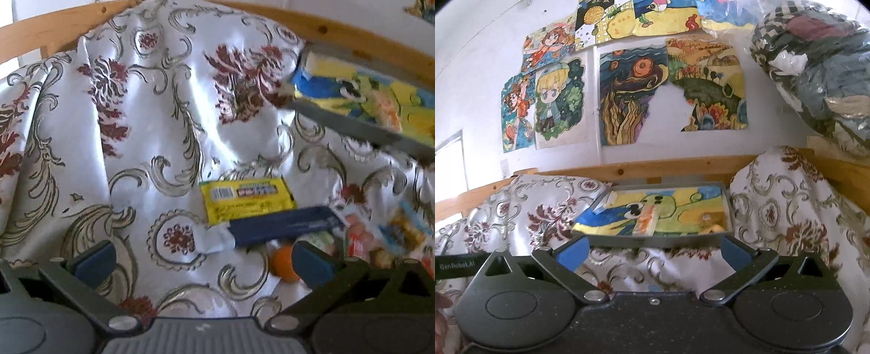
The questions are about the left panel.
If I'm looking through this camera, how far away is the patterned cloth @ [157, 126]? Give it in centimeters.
roughly 34.7 centimeters

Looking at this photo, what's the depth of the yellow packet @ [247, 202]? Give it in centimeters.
roughly 30.7 centimeters

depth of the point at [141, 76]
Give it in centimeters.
roughly 36.8 centimeters

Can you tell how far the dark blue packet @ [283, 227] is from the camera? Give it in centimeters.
roughly 28.3 centimeters

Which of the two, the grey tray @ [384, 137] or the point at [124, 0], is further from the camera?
the point at [124, 0]

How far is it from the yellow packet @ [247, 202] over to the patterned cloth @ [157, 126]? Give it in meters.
roughly 0.150 meters

